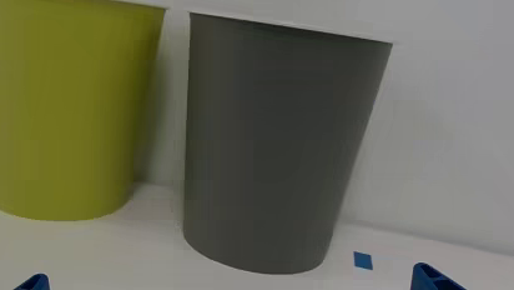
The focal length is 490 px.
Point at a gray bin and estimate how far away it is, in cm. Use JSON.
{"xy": [277, 146], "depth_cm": 42.4}
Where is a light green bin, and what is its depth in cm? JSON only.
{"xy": [63, 103], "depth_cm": 46.4}
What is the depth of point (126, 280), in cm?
41.7
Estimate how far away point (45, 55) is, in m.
0.443
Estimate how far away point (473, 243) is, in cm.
61.7
